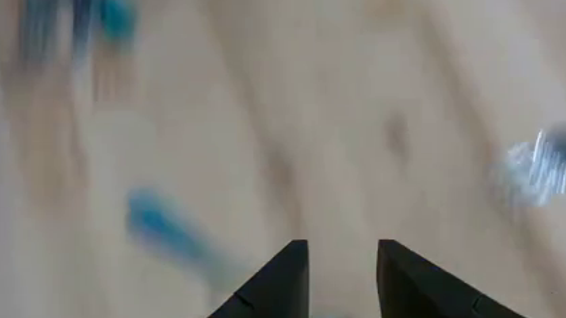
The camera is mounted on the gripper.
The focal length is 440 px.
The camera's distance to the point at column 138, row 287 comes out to 242 mm.
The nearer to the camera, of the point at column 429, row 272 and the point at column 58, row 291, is the point at column 429, row 272.
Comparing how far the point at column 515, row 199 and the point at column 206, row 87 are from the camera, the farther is the point at column 206, row 87.
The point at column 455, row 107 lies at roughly 242 mm from the camera.
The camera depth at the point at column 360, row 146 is 245 mm.
